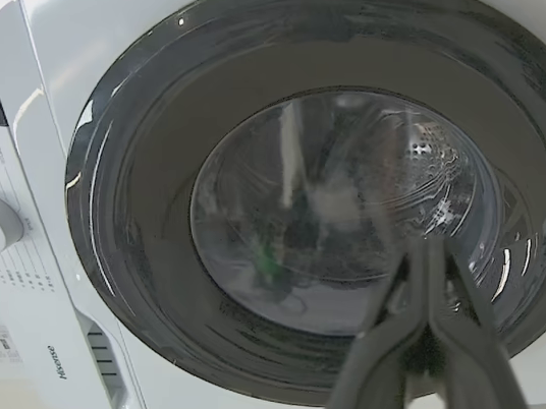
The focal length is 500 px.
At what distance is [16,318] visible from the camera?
2.178 ft

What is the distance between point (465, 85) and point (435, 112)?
36mm

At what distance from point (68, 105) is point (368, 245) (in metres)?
0.317

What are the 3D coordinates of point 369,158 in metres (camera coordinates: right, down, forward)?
(0.097, -0.048, 0.514)

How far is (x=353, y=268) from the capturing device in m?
0.592

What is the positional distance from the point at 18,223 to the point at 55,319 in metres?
0.135

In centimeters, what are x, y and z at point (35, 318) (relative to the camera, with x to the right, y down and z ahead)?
(-26.0, 13.0, 66.1)

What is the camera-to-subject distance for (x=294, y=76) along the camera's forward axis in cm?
40.8

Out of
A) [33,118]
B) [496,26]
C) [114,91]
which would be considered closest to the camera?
[496,26]

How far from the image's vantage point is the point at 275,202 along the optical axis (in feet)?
1.777

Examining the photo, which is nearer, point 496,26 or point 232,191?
point 496,26

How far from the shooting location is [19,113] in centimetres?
51.2

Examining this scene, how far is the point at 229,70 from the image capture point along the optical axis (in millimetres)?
408

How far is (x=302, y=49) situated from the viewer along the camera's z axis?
39.3 centimetres

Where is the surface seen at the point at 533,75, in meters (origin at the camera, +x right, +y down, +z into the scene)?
(0.208, -0.108, 0.372)

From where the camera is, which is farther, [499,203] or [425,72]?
[499,203]

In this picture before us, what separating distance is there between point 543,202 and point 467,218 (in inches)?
3.67

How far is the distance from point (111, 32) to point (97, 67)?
1.39 inches

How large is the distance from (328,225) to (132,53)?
26.2 centimetres

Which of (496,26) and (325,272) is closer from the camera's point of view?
(496,26)

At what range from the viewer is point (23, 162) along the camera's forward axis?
0.539 m

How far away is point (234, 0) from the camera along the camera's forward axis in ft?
1.234

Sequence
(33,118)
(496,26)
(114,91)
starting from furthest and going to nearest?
(33,118) → (114,91) → (496,26)
